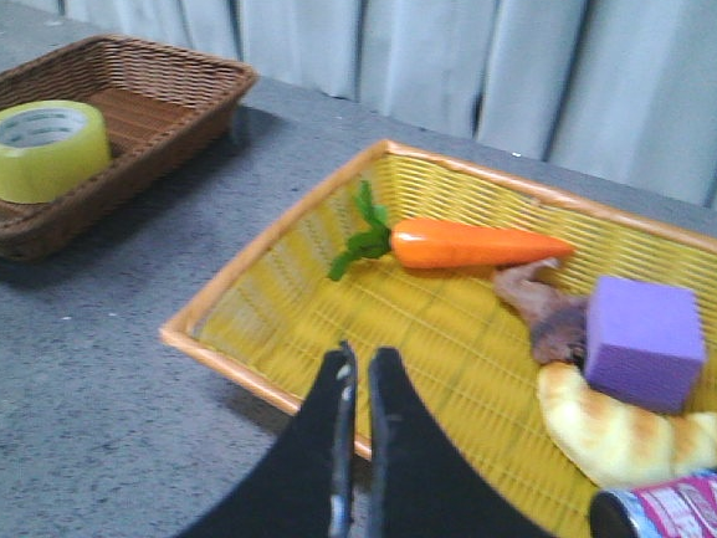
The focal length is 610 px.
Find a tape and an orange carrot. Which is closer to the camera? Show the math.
Tape: pixel (71, 143), depth ≈ 54.0 cm
Orange carrot: pixel (421, 242), depth ≈ 47.8 cm
Compare the depths: 47.8 < 54.0
Answer: orange carrot
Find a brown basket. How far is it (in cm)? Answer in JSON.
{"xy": [165, 97], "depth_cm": 71.8}
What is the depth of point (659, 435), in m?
0.341
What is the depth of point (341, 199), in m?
0.502
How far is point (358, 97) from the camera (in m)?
0.762
